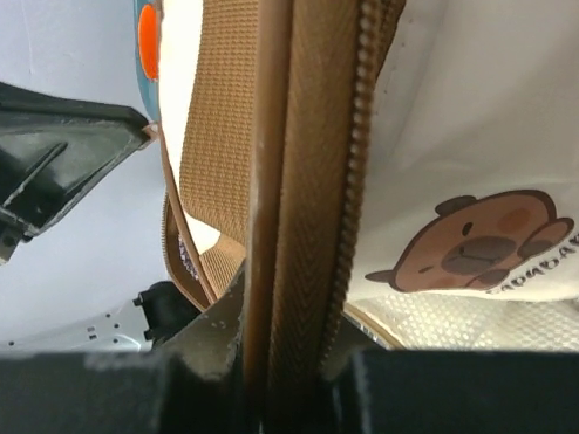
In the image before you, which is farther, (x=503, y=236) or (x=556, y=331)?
(x=556, y=331)

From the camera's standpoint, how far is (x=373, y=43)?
2.61 inches

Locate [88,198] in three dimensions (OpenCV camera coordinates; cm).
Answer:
(-36.2, -3.4, 81.4)

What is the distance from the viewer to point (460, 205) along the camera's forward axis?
5.65 inches

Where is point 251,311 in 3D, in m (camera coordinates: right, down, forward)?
(-0.007, 0.016, 0.078)

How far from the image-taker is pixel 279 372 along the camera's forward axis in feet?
0.26

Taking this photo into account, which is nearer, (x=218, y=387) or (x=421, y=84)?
(x=218, y=387)

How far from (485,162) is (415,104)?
0.105 ft

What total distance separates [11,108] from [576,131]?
225 mm

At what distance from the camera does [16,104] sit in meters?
0.20

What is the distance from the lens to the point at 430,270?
159mm

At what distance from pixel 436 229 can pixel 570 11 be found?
7.0cm

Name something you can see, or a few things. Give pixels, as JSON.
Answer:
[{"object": "brown zipper band", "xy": [308, 153]}]

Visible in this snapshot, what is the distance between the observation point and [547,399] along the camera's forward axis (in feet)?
0.10

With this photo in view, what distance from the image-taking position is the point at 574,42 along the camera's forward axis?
127 millimetres

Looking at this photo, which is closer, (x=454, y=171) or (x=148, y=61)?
(x=454, y=171)

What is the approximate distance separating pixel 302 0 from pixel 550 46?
0.09 m

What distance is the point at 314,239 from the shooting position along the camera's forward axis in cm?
7.3
